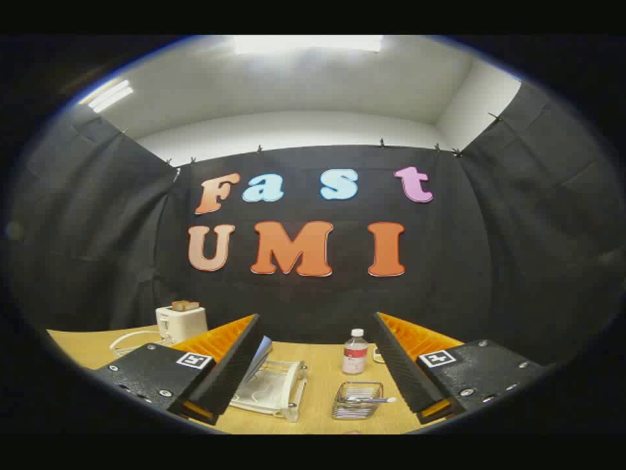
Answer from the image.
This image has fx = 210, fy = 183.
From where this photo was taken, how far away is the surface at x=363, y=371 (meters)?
Roughly 0.492 meters
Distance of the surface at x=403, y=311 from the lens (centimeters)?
Roughly 74.4 centimeters
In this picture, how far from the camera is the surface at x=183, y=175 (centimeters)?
Roughly 109.5 centimeters
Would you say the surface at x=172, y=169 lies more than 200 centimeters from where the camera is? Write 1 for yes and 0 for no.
0
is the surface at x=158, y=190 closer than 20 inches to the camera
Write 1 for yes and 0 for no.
0
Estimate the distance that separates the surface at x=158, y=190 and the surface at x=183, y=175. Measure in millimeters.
Roughly 206 millimeters
